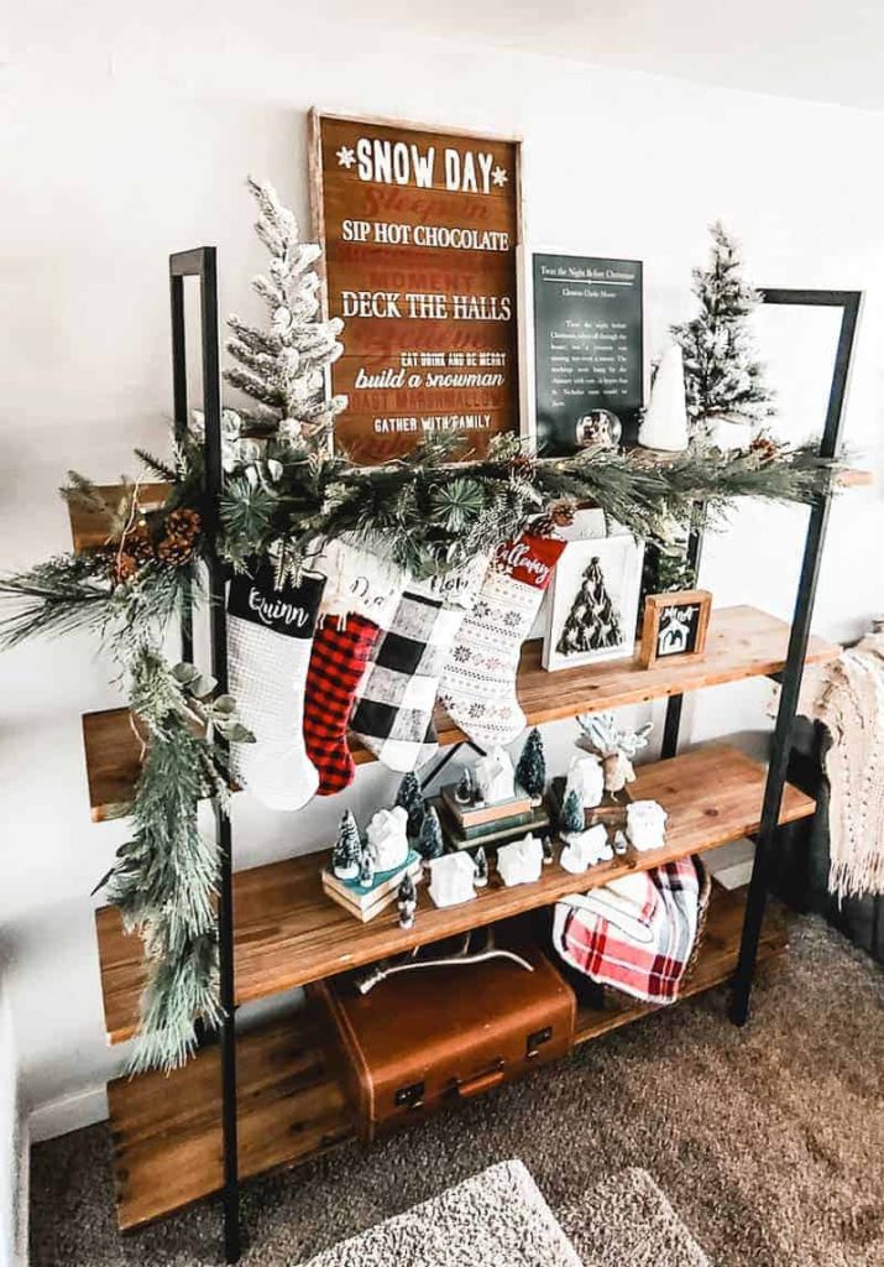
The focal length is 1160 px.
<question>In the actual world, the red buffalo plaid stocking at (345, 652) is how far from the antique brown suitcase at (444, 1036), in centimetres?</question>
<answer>Approximately 98.0 cm.</answer>
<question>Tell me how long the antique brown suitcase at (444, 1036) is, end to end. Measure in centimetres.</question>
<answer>Approximately 53.7 cm.</answer>
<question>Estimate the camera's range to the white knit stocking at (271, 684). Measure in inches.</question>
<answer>Approximately 79.6 in.</answer>
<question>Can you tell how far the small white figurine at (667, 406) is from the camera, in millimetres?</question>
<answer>Approximately 2336 mm.</answer>
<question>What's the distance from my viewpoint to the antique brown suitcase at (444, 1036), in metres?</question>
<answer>Approximately 2.545 m.</answer>
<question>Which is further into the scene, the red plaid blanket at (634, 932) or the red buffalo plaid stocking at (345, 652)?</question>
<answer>The red plaid blanket.</answer>
